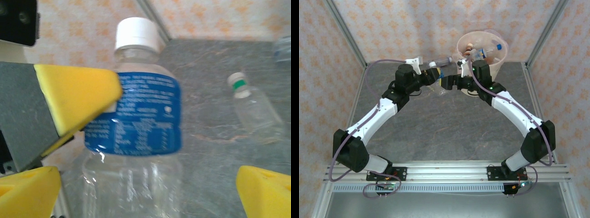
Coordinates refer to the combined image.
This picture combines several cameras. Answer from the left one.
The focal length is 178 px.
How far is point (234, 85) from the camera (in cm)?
39.0
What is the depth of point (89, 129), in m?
0.103
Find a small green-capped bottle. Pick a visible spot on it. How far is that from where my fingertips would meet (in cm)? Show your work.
Where the fingertips would meet: at (148, 174), depth ≈ 9.3 cm
Small green-capped bottle: at (254, 109), depth ≈ 32.9 cm
Ahead = object depth - fingertip depth = 32.9 - 9.3 = 23.6 cm
Right of the fingertips ≈ 20.0 cm
Down from the fingertips ≈ -3.2 cm
Total distance = √(ahead² + right² + down²) = √(23.6² + 20.0² + (-3.2)²) = 31.1 cm
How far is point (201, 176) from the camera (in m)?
0.368
